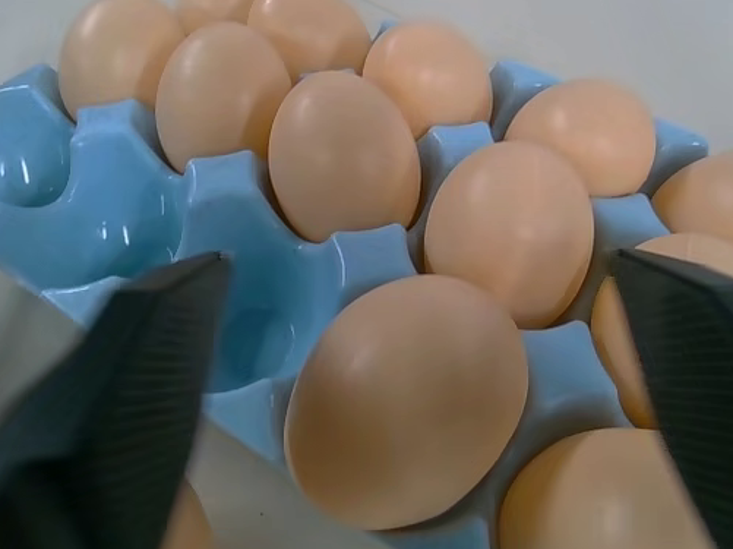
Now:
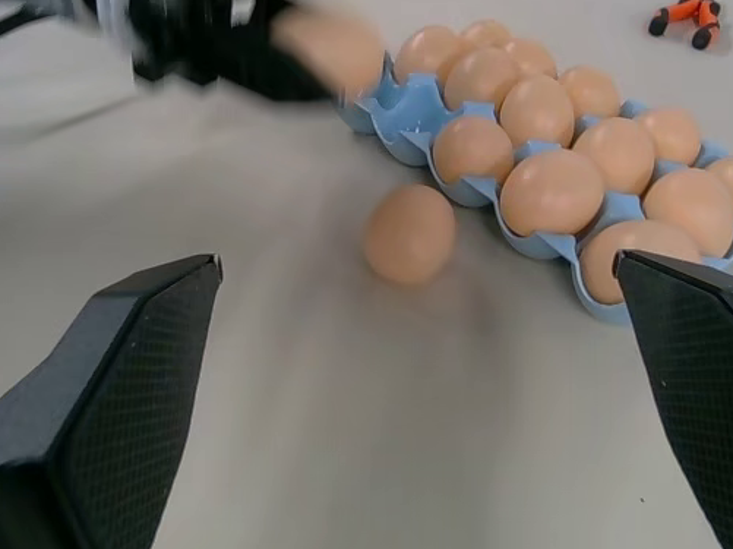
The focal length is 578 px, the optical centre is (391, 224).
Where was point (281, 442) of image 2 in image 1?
out of view
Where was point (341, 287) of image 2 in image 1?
out of view
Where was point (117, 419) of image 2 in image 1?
on the gripper
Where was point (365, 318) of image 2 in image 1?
out of view
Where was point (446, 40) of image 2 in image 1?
[145, 17]
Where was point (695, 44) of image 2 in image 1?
out of view
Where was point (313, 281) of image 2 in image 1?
out of view
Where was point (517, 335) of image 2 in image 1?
out of view
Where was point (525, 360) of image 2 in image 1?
out of view
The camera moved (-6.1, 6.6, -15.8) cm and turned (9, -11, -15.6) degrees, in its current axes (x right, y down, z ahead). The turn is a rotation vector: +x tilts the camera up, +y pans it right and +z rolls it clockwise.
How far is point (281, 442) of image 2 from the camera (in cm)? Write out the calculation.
In image 1: out of view, so can't triangulate
Depth ~ 20.1 cm
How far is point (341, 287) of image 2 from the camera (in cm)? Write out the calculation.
In image 1: out of view, so can't triangulate
Depth ~ 26.0 cm
